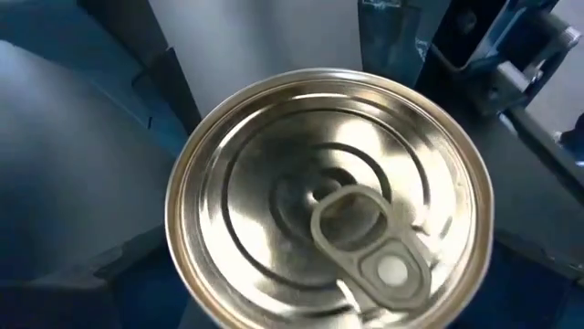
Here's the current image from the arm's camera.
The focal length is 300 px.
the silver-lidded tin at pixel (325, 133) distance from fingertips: 4 centimeters
